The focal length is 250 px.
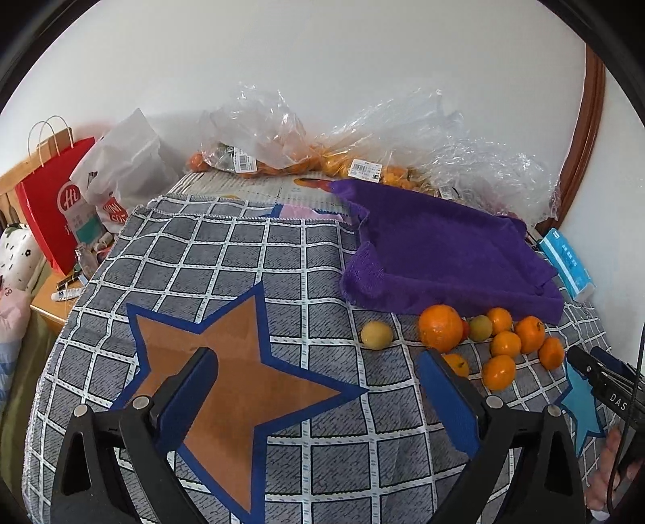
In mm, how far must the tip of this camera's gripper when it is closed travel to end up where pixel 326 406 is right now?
52

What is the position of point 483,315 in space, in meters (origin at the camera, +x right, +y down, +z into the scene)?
(0.164, 0.035, 0.206)

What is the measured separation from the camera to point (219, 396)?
0.461ft

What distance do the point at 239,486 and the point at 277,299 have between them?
0.149 metres

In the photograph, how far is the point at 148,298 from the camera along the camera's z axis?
0.183 m

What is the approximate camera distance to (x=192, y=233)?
0.255 metres

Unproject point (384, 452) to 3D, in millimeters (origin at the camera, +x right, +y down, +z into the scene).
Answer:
(42, 110, 126)

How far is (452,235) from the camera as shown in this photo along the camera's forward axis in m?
0.336

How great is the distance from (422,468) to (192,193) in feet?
1.354

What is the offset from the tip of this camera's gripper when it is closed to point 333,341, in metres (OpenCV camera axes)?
(0.012, 0.012, 0.055)

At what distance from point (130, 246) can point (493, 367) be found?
15.03 inches

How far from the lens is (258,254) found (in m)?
0.247

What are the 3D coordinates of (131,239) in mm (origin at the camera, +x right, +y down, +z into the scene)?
(-222, -48, 232)

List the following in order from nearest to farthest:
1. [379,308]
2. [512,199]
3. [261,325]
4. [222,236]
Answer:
[261,325]
[379,308]
[222,236]
[512,199]

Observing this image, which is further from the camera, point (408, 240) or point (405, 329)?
point (408, 240)

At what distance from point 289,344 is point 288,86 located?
465 mm

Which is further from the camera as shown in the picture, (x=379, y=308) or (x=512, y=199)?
(x=512, y=199)

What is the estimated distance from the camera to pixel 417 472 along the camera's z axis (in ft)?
0.381

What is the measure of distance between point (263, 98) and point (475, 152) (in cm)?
36.6

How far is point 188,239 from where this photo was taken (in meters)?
0.249

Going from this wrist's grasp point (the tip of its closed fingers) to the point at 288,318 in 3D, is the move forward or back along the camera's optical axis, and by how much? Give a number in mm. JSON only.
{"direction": "forward", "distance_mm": 65}

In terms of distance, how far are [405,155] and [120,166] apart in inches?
20.81

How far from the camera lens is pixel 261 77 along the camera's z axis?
352 mm

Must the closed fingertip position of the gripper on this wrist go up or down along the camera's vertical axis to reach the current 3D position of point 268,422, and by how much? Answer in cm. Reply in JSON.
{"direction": "down", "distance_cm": 5.4}

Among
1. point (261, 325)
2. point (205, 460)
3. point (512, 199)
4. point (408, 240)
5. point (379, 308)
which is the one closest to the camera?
point (205, 460)

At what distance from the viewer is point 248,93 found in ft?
0.796

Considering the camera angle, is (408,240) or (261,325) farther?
(408,240)
